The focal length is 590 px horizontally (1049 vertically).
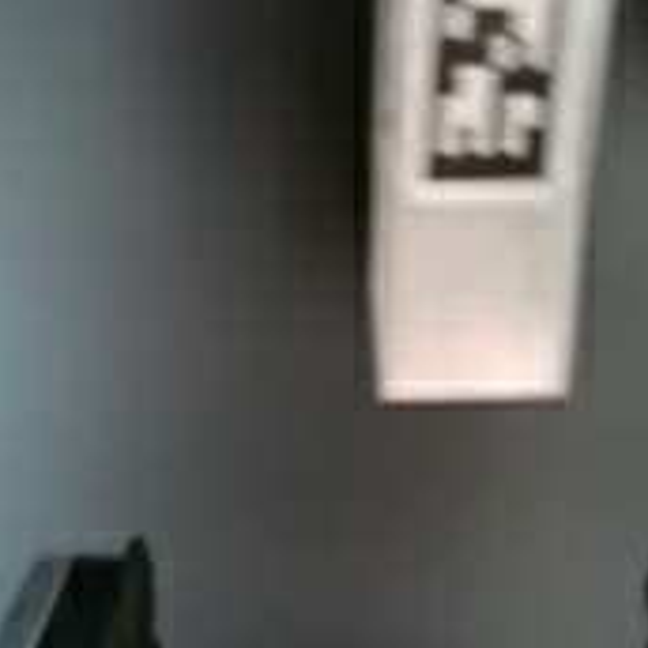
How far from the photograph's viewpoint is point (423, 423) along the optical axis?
13.5cm

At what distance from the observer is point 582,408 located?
0.441 feet

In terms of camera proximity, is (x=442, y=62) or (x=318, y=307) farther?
(x=318, y=307)

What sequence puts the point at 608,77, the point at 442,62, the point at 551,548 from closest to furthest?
the point at 442,62 < the point at 608,77 < the point at 551,548

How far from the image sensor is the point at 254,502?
0.139m

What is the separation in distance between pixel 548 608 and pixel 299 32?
98 mm

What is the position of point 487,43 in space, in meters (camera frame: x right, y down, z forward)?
(0.024, -0.023, 0.086)

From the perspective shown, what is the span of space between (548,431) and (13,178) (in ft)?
0.388

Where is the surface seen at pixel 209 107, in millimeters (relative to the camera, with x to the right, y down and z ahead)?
(-23, -24, 119)

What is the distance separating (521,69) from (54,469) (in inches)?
4.28

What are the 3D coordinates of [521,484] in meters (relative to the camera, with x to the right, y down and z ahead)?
(0.047, 0.021, 0.139)

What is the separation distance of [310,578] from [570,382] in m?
0.066

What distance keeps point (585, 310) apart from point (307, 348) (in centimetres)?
6.2

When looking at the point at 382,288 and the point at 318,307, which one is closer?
the point at 382,288

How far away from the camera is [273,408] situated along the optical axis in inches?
5.27

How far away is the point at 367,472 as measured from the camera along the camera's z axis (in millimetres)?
138

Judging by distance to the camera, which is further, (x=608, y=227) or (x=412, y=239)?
(x=608, y=227)

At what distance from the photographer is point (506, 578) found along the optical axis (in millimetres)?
144

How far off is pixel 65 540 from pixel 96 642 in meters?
0.075

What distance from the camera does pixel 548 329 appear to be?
0.096m

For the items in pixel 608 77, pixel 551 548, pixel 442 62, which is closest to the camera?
pixel 442 62

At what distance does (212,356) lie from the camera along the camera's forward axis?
0.131m

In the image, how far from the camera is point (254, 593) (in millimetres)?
144
